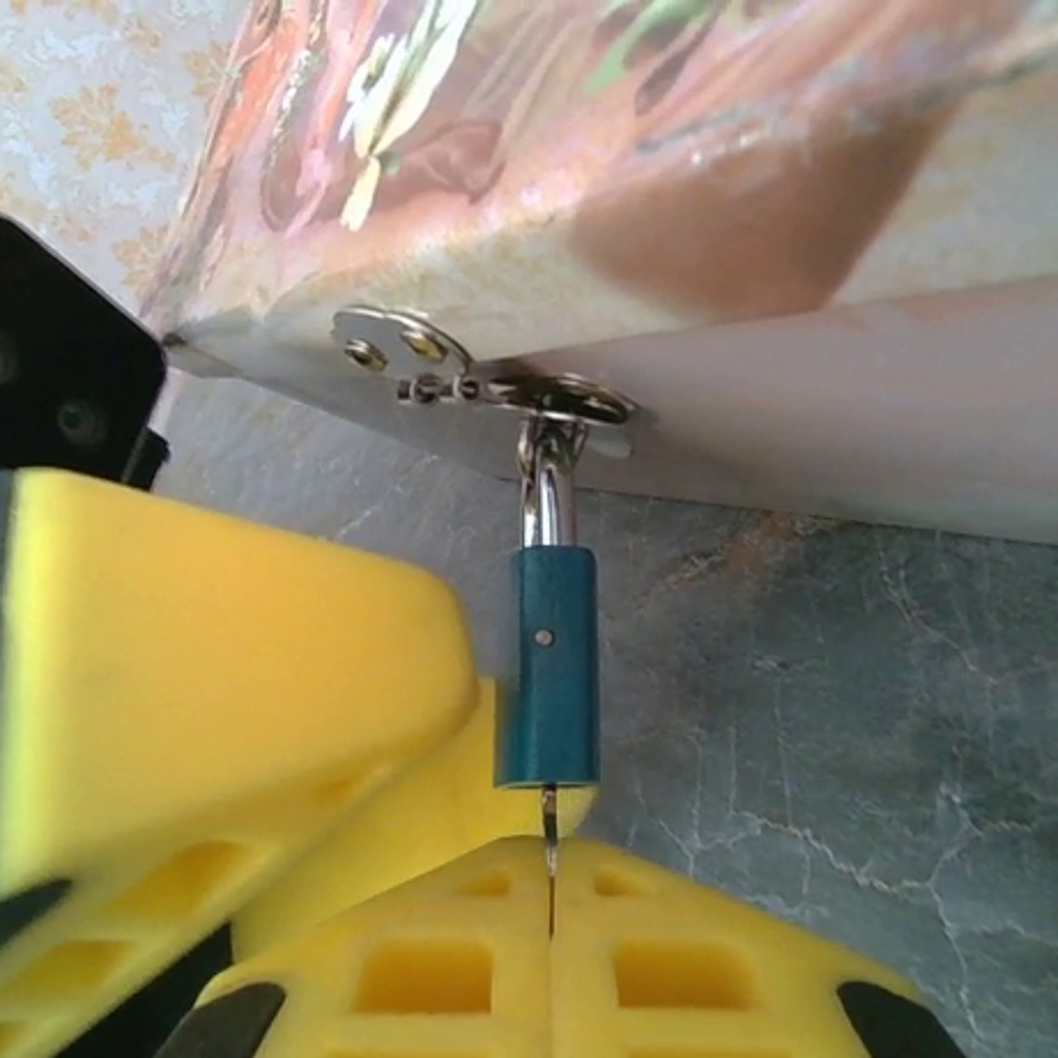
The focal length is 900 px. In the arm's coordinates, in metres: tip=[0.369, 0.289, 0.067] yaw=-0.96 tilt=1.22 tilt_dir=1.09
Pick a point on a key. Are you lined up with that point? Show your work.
Key: at (550, 836)
Going straight down, the gripper lands at: (560, 882)
Offset right in the picture ≈ 0.000 m
Offset up in the picture ≈ 0.005 m
Picture right, in the arm's axes = (cos(yaw), sin(yaw)) = (cos(-0.96), sin(-0.96)) = (0.574, -0.819)
Picture up, in the arm's axes = (-sin(yaw), cos(yaw)) = (0.819, 0.574)
Move = offset right * picture right + offset up * picture up = 0.000 * (0.574, -0.819) + 0.005 * (0.819, 0.574) = (0.004, 0.003) m
Target = tip + move = (0.369, 0.289) + (0.004, 0.003) = (0.373, 0.292) m
Length of the move = sqrt(0.004^2 + 0.003^2) = 0.005 m
Lined up (within 0.02 m)? 0.005 < 0.02, so yes
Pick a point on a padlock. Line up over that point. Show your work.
Padlock: at (555, 656)
Going straight down, the gripper lands at: (560, 882)
Offset right in the picture ≈ 0.010 m
Offset up in the picture ≈ 0.020 m
Picture right, in the arm's axes = (cos(yaw), sin(yaw)) = (cos(-0.96), sin(-0.96)) = (0.574, -0.819)
Picture up, in the arm's axes = (-sin(yaw), cos(yaw)) = (0.819, 0.574)
Move = offset right * picture right + offset up * picture up = 0.010 * (0.574, -0.819) + 0.020 * (0.819, 0.574) = (0.022, 0.003) m
Target = tip + move = (0.369, 0.289) + (0.022, 0.003) = (0.391, 0.292) m
Length of the move = sqrt(0.022^2 + 0.003^2) = 0.022 m
Lined up already (within 0.02 m)? 0.022 >= 0.02, so no
